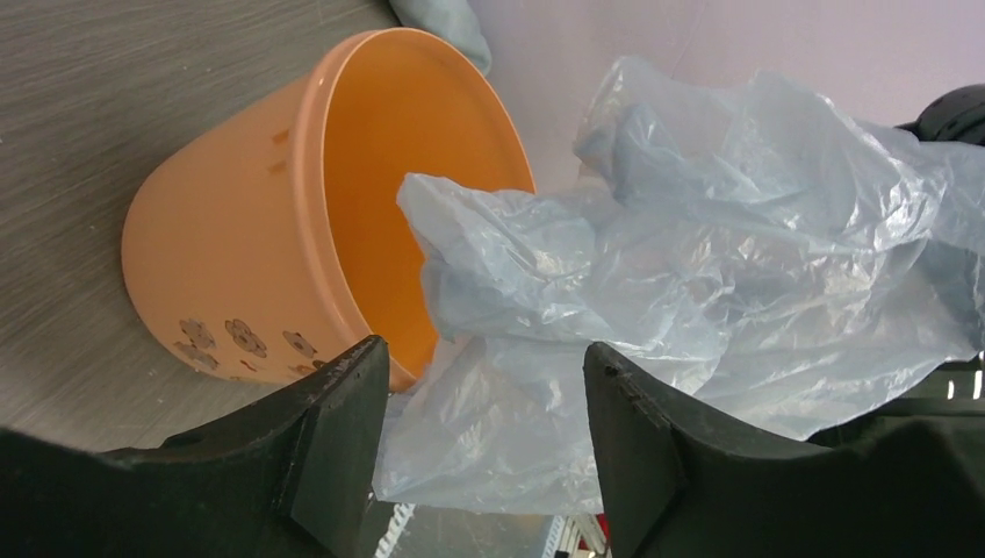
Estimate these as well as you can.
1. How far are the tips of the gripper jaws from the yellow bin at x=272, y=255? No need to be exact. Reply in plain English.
Right now, the yellow bin is 16cm from the gripper tips.
